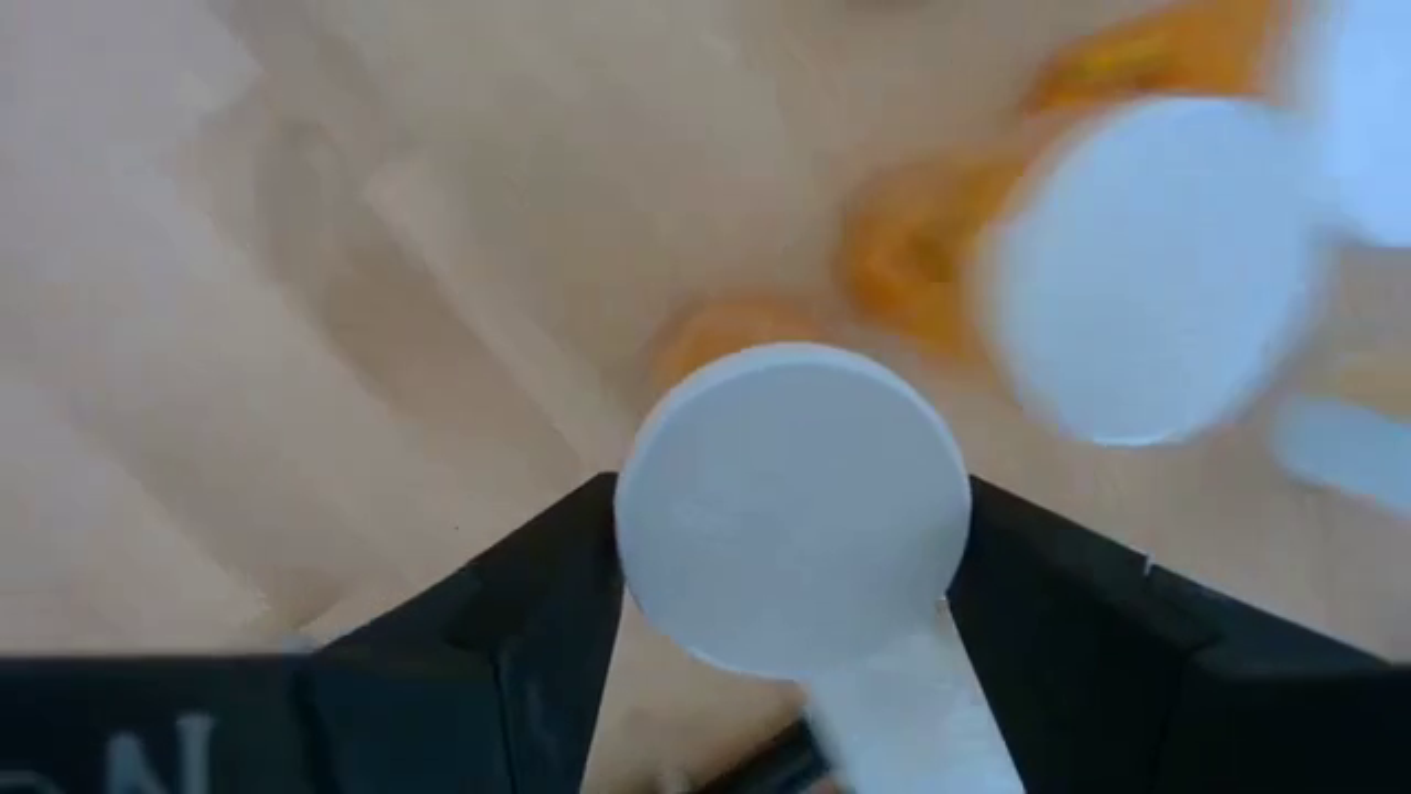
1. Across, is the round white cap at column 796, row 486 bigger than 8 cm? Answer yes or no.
No
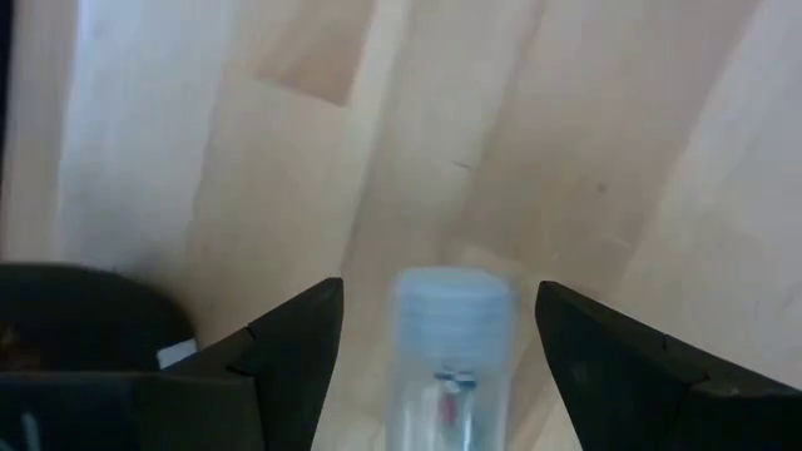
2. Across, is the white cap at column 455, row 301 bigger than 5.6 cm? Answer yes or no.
No
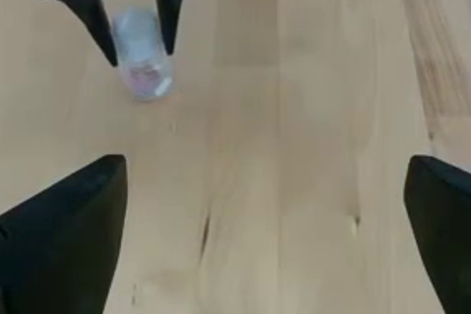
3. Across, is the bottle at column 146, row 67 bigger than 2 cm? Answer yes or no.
Yes
